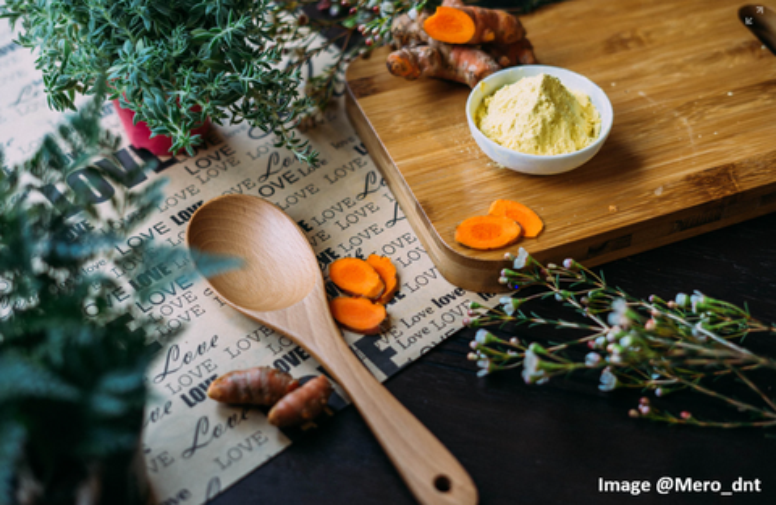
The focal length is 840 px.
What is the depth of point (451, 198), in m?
0.487
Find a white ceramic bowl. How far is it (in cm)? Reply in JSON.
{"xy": [537, 159], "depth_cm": 47.5}
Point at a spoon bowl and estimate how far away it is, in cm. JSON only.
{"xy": [249, 245], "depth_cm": 47.3}
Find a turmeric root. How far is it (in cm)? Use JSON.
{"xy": [450, 55], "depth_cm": 53.1}
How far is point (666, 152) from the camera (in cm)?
50.7
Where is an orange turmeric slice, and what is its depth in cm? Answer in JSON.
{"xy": [487, 232], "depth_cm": 46.7}
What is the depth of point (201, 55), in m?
0.462
